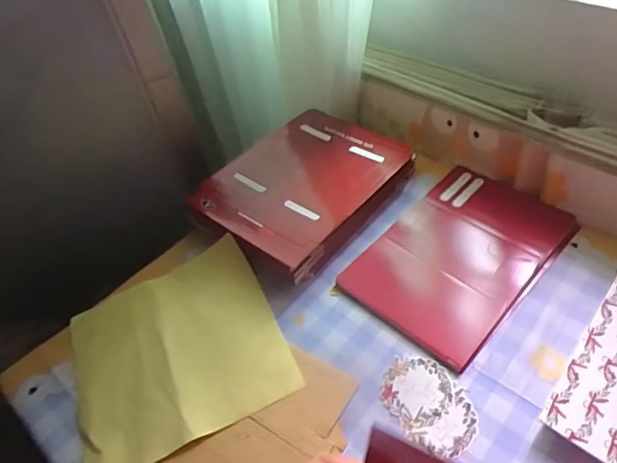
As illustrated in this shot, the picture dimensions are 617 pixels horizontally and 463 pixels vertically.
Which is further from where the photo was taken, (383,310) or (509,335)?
(383,310)

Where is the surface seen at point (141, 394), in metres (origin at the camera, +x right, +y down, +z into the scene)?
(-0.164, 0.161, 0.526)

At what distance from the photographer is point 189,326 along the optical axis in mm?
567

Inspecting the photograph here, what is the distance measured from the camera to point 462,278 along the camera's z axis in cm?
67.6

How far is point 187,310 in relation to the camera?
582 mm

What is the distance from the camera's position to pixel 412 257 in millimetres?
656

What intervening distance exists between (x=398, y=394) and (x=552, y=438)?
14.5cm

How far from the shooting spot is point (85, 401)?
1.781 feet

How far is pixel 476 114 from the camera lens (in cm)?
63.1

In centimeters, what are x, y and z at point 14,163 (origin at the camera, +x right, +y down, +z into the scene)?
(-38.7, -9.3, 69.3)

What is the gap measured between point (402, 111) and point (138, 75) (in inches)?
14.60

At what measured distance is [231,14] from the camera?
0.844 m

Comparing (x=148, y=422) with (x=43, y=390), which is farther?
(x=43, y=390)

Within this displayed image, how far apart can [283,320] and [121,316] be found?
187mm

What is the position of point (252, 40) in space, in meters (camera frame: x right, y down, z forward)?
(-0.096, -0.335, 0.860)

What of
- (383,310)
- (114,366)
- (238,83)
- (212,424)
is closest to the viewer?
(212,424)

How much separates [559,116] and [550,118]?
1.1 centimetres

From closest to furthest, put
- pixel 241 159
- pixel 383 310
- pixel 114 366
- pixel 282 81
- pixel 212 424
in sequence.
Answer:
pixel 212 424 < pixel 114 366 < pixel 383 310 < pixel 241 159 < pixel 282 81

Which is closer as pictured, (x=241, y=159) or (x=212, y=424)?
(x=212, y=424)

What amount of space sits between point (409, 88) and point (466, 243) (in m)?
0.233

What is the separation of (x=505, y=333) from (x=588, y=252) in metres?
0.163

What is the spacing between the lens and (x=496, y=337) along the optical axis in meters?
0.520

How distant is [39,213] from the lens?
2.703ft
